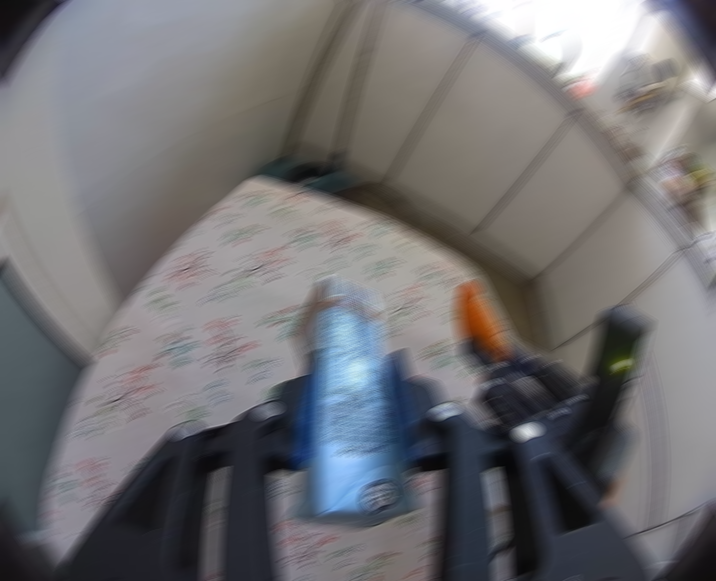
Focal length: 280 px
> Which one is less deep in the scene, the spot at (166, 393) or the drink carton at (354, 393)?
Should be the drink carton at (354, 393).
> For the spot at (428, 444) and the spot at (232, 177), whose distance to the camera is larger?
the spot at (232, 177)
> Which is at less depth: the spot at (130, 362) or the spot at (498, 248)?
The spot at (130, 362) is the nearer one.
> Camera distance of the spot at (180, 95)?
27.8 cm or so.
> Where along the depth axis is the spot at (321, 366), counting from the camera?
About 10.4 cm from the camera.
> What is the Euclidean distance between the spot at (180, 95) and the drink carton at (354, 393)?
Around 47.5 cm, point to point.
